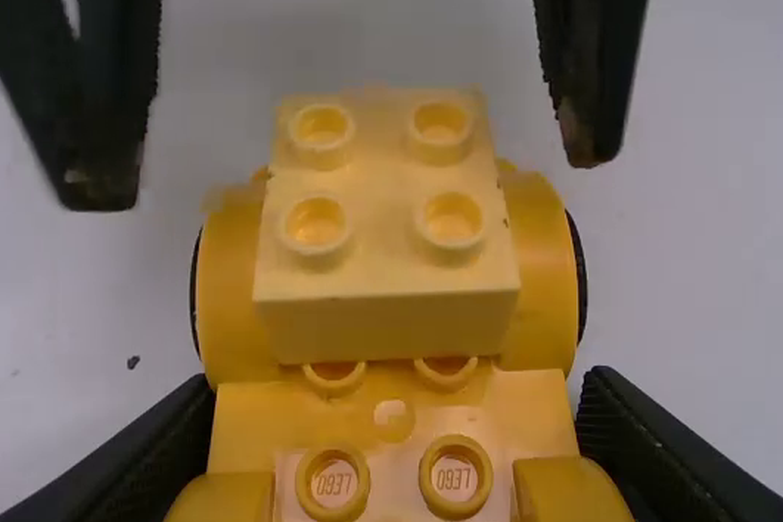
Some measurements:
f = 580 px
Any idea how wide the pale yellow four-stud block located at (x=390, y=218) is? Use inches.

1.3 inches.

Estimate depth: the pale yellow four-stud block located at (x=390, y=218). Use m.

0.076 meters.

